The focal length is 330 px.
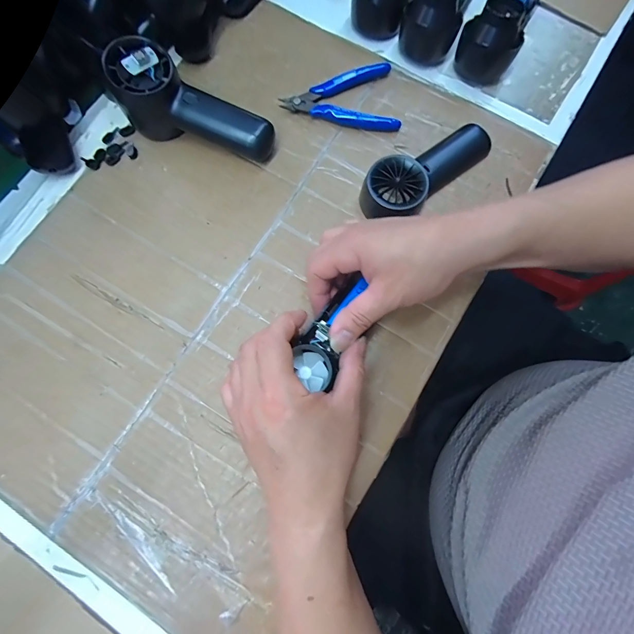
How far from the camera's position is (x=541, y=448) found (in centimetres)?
25.3

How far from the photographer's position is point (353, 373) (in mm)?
241

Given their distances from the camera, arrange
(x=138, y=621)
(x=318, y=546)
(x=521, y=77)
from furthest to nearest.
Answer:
1. (x=521, y=77)
2. (x=138, y=621)
3. (x=318, y=546)

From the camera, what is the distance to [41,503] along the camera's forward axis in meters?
0.263

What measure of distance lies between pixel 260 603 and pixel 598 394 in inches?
11.93

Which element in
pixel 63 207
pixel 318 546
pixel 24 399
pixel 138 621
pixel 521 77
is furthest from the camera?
pixel 521 77

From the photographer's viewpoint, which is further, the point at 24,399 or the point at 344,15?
the point at 344,15

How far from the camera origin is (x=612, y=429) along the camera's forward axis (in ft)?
0.777

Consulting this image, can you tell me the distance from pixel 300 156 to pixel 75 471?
0.351 m

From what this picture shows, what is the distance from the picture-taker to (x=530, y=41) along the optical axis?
370 millimetres

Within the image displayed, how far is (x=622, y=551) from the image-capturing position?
0.616 feet

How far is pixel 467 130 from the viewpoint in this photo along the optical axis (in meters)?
0.329

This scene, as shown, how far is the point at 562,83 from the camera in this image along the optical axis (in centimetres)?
36.2

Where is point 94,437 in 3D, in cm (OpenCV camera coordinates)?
(-18.7, 10.1, 27.4)

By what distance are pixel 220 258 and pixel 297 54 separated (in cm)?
24.9

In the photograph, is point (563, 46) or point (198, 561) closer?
point (198, 561)

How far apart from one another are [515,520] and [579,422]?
88 millimetres

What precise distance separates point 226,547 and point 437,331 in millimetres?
253

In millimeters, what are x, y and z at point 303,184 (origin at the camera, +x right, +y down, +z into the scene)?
(-14, -134, 330)

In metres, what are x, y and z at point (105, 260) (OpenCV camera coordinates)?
(-0.199, -0.054, 0.307)

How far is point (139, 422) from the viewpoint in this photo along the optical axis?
0.909ft

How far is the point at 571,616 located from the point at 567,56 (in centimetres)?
52.3

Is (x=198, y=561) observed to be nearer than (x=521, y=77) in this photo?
Yes
